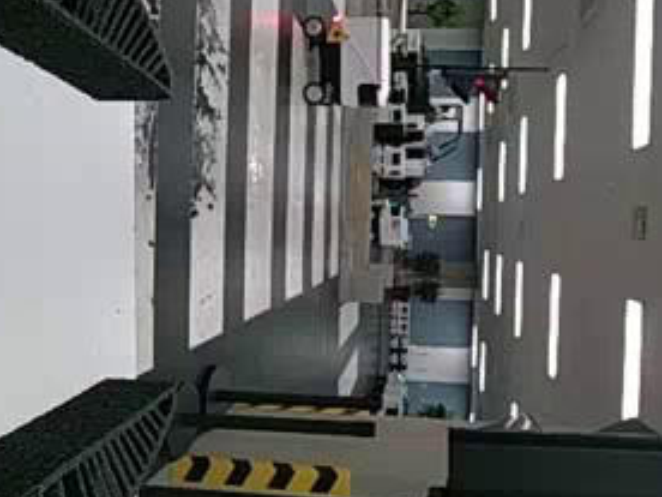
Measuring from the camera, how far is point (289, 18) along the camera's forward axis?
3935mm

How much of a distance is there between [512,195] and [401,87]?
2.80m

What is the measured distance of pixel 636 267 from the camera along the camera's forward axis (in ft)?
12.45

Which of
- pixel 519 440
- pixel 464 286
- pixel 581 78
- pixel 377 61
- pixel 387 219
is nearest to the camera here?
pixel 519 440

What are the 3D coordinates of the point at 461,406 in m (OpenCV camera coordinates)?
(3.685, 4.443, 14.457)

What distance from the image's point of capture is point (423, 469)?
2.33 meters

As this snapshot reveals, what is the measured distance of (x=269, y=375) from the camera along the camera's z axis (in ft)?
12.40

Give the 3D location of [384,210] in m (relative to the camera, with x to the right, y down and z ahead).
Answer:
(0.969, -0.680, 9.167)

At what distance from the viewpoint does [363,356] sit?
9.62m

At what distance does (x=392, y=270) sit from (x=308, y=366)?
156.59 inches

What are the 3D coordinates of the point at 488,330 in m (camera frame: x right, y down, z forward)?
(3.618, 1.872, 11.765)

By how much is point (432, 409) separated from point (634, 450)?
31.185ft

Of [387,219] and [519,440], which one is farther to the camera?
[387,219]

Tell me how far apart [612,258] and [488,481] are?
3.50 m

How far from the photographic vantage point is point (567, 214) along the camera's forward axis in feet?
18.82

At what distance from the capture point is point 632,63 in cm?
398.4

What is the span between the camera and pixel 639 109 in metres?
3.77

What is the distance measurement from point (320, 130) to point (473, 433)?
4.07 meters

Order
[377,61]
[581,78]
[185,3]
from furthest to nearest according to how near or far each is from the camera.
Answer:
1. [581,78]
2. [377,61]
3. [185,3]

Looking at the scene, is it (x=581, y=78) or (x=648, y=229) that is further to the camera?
(x=581, y=78)

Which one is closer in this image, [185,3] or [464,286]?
[185,3]

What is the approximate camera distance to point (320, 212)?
5.32 meters

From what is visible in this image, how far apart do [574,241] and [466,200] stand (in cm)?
852.5
